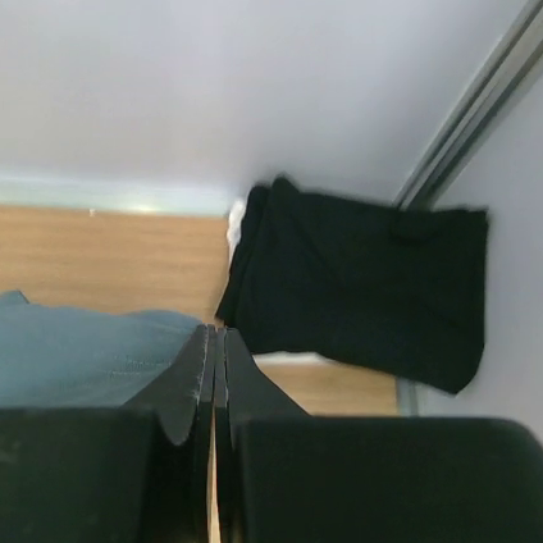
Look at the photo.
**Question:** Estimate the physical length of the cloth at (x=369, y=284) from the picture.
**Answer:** 9.4 inches

